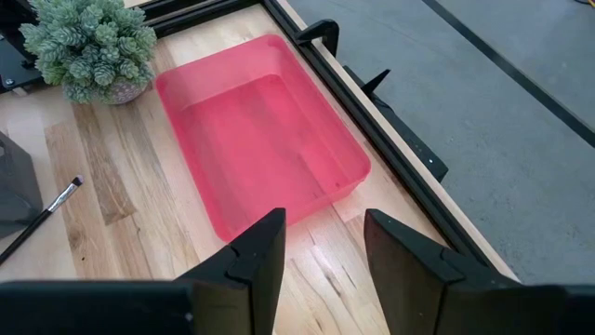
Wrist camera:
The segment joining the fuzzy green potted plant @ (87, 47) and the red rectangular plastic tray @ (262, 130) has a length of 0.233 m.
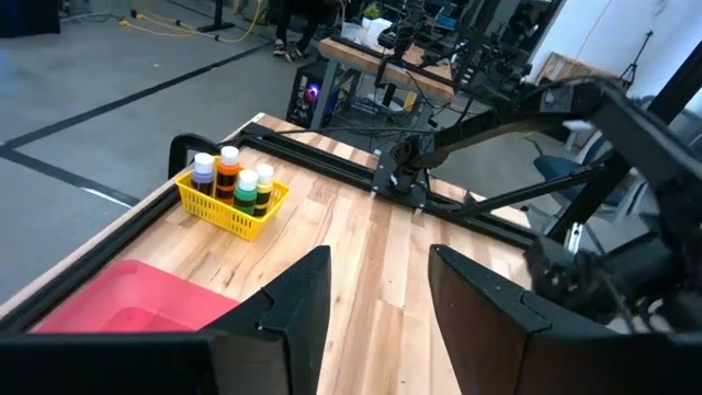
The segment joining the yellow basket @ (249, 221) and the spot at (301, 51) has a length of 4.304 m.
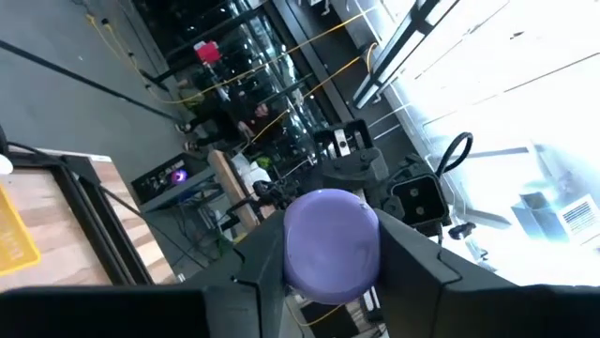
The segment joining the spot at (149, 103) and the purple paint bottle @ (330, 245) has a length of 4.220 m.
